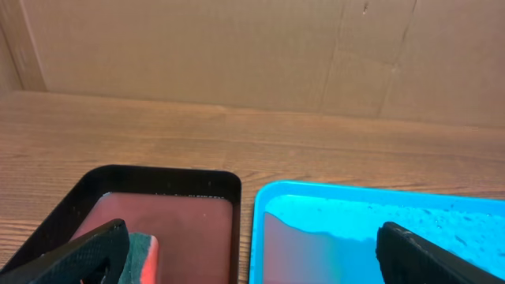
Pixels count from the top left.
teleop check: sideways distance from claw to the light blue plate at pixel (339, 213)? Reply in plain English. I need to move sideways to line up with the light blue plate at pixel (339, 213), and the move is 11.4 cm to the right.
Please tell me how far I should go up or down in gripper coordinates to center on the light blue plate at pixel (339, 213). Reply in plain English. The up/down move of the end effector in its own frame that lines it up with the light blue plate at pixel (339, 213) is 16.0 cm down.
